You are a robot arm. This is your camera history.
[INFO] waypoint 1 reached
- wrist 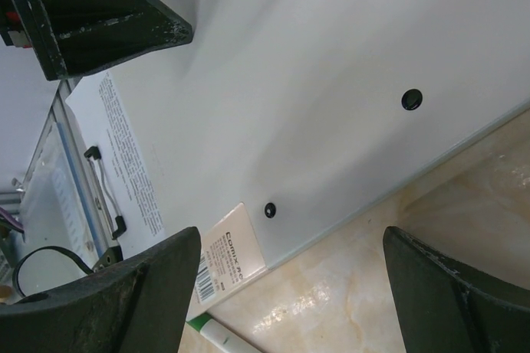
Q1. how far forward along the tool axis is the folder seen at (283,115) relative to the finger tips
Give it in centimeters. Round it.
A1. 6 centimeters

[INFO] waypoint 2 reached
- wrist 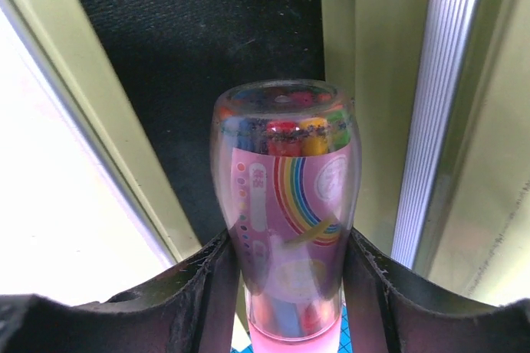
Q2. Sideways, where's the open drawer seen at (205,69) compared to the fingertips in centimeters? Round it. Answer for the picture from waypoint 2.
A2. left: 5 centimeters

